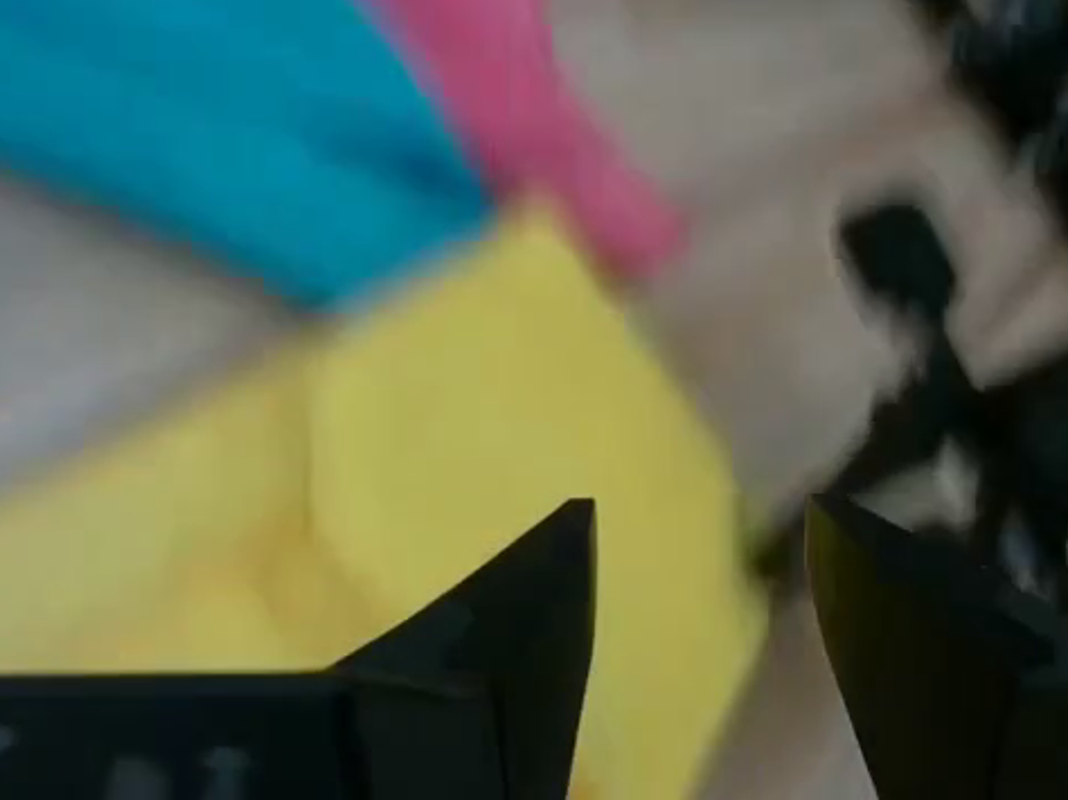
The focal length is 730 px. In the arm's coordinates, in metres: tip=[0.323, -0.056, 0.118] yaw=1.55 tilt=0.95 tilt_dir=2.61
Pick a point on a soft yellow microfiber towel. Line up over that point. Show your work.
Soft yellow microfiber towel: pixel (246, 537)
Where the gripper would land: (414, 629)
Offset right in the picture ≈ -0.046 m
Offset up in the picture ≈ 0.019 m
Picture right, in the arm's axes = (cos(yaw), sin(yaw)) = (cos(1.55), sin(1.55)) = (0.021, 1.000)
Picture up, in the arm's axes = (-sin(yaw), cos(yaw)) = (-1.000, 0.021)
Move = offset right × picture right + offset up × picture up = -0.046 × (0.021, 1.000) + 0.019 × (-1.000, 0.021) = (-0.020, -0.046) m
New position = tip + move = (0.323, -0.056) + (-0.020, -0.046) = (0.303, -0.102) m
Length of the move = √((-0.020)² + (-0.046)²) = 0.050 m
Lined up before the move (within 0.02 m)? 0.050 ≥ 0.02, so no
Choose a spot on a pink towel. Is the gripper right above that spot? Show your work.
Pink towel: pixel (472, 32)
Where the gripper would land: (414, 629)
Offset right in the picture ≈ -0.013 m (as if seen from straight overhead; perspective puts the point's pixel right of the landing spot)
Offset up in the picture ≈ 0.209 m
Picture right, in the arm's axes = (cos(yaw), sin(yaw)) = (cos(1.55), sin(1.55)) = (0.021, 1.000)
Picture up, in the arm's axes = (-sin(yaw), cos(yaw)) = (-1.000, 0.021)
Move = offset right × picture right + offset up × picture up = -0.013 × (0.021, 1.000) + 0.209 × (-1.000, 0.021) = (-0.209, -0.009) m
New position = tip + move = (0.323, -0.056) + (-0.209, -0.009) = (0.114, -0.065) m
Length of the move = √((-0.209)² + (-0.009)²) = 0.209 m
Lined up (within 0.02 m)? 0.209 ≥ 0.02, so no
